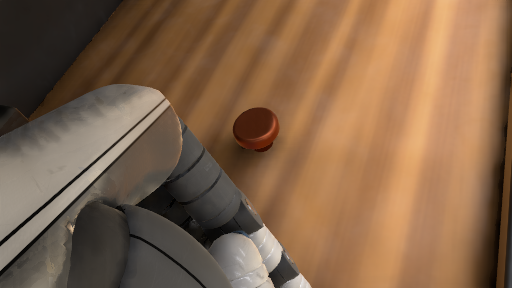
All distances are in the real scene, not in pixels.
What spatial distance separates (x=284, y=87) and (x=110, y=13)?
312 millimetres

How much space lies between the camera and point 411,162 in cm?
33.1

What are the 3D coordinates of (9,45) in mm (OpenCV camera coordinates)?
(-268, -107, 467)

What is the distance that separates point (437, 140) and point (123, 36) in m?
0.401

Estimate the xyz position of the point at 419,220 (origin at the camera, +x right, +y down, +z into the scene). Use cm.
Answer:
(11.5, 5.4, 30.2)

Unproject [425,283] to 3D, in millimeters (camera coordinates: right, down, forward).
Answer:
(109, 89, 276)

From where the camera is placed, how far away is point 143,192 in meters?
0.144

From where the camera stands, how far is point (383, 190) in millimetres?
323

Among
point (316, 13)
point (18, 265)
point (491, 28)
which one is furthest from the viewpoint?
point (316, 13)

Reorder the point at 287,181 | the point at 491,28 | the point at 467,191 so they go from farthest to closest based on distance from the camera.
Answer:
the point at 491,28
the point at 287,181
the point at 467,191

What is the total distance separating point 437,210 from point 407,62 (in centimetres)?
15.2

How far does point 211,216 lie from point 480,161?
22.6cm

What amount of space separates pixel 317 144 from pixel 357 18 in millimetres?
165

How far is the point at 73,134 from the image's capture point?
11.1cm

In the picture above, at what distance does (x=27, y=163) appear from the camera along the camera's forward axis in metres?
0.095

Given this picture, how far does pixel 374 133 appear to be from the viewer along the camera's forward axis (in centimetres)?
35.6

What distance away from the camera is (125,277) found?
0.315 ft

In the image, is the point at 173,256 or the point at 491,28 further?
the point at 491,28

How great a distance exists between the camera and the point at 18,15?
0.471m

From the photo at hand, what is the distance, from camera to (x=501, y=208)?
0.291m

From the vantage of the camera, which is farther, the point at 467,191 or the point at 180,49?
the point at 180,49

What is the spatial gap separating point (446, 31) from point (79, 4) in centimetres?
43.0

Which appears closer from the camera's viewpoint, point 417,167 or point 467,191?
point 467,191
